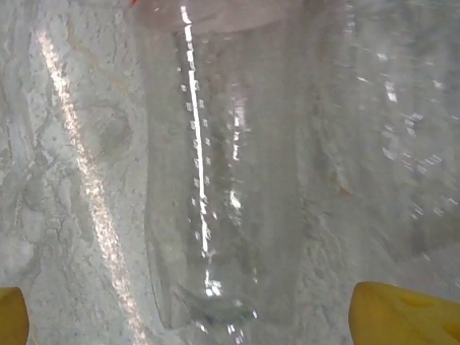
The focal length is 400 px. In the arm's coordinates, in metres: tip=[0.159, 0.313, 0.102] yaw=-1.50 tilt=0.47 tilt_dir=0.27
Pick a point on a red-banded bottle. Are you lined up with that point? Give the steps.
Red-banded bottle: at (214, 114)
Where the gripper would land: (207, 235)
Offset right in the image ~ 0.004 m
Offset up in the image ~ 0.055 m
Image right, in the arm's axes = (cos(yaw), sin(yaw)) = (cos(-1.50), sin(-1.50)) = (0.071, -0.997)
Image up, in the arm's axes = (-sin(yaw), cos(yaw)) = (0.997, 0.071)
Move = offset right * image right + offset up * image up = 0.004 * (0.071, -0.997) + 0.055 * (0.997, 0.071) = (0.055, 0.000) m
New position = tip + move = (0.159, 0.313) + (0.055, 0.000) = (0.214, 0.313) m
Length of the move = sqrt(0.055**2 + 0.000**2) = 0.055 m
Lined up (within 0.02 m)? 0.055 >= 0.02, so no
